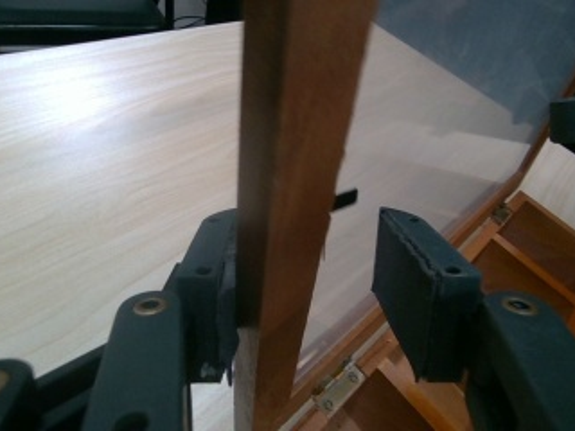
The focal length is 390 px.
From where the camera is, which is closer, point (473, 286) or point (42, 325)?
point (473, 286)

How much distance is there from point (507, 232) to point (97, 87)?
1.084ft

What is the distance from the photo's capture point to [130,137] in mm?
281

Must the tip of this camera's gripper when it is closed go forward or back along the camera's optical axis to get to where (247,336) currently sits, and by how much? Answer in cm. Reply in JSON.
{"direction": "back", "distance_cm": 3.0}

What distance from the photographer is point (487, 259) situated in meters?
0.250

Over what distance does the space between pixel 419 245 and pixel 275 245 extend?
30mm

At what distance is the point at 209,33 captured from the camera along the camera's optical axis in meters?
0.416

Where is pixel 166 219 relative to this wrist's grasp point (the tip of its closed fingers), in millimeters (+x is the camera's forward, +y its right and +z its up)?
(129, -81, 5)

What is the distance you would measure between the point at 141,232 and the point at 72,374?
0.173 meters

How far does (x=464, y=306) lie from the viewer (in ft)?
0.214

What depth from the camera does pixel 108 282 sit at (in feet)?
0.676

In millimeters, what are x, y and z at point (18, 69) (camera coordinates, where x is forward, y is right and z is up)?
(293, -209, 114)

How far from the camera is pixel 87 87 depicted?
30.2 centimetres

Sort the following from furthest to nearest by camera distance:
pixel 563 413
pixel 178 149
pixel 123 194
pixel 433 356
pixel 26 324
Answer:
pixel 178 149, pixel 123 194, pixel 26 324, pixel 433 356, pixel 563 413

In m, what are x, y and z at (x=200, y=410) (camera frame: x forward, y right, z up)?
(0.179, -0.041, -0.091)

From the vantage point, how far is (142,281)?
0.213m

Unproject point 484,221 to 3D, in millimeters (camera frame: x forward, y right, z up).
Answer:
(254, 126, -4)

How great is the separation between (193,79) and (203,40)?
78 millimetres

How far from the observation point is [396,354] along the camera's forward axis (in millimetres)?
171

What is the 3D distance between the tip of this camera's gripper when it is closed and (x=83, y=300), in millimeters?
142

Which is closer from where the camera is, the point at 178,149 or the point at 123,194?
the point at 123,194

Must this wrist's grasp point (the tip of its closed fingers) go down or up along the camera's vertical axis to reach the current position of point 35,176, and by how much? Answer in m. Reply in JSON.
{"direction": "up", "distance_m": 0.032}

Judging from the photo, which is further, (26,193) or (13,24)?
(13,24)

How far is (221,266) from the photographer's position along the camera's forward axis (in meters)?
0.081

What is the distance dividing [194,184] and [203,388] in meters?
0.137

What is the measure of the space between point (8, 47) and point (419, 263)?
966 mm

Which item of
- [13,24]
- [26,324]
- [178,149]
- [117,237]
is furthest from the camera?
[13,24]
